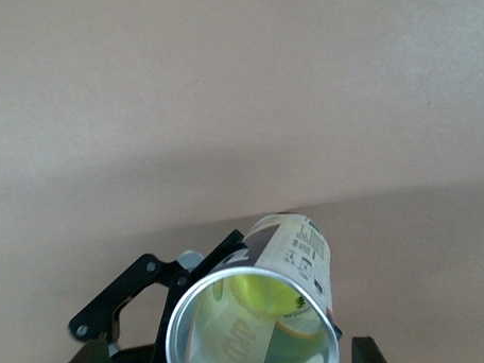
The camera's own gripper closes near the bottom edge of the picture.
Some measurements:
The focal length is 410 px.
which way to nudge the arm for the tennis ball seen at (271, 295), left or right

Right.

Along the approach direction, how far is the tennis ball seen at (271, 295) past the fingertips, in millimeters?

87 millimeters.

